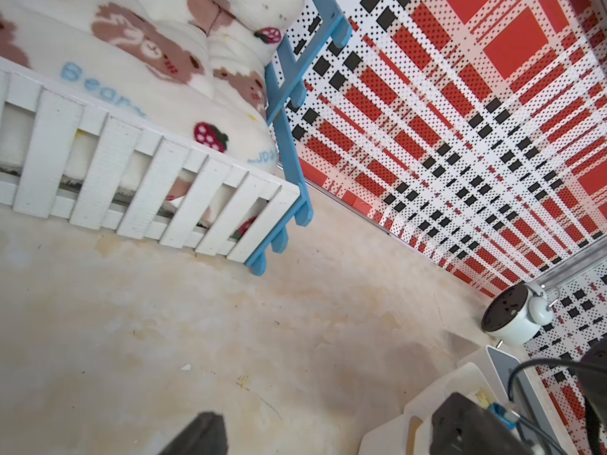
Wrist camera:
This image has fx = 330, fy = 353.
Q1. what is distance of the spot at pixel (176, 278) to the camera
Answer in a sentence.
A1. The z-distance from the camera to the spot at pixel (176, 278) is 30.4 centimeters.

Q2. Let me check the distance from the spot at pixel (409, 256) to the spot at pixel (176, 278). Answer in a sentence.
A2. In the real scene, the spot at pixel (409, 256) and the spot at pixel (176, 278) are separated by 46.6 centimeters, point to point.

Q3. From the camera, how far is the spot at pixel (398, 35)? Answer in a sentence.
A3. The camera sees the spot at pixel (398, 35) at a depth of 46.8 centimeters.

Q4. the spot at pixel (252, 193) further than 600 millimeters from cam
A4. No

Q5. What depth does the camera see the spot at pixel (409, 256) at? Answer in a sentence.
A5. Relative to the camera, the spot at pixel (409, 256) sits at a depth of 64.2 centimeters.

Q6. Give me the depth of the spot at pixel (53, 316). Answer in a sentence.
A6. In camera coordinates, the spot at pixel (53, 316) has a depth of 23.4 centimeters.

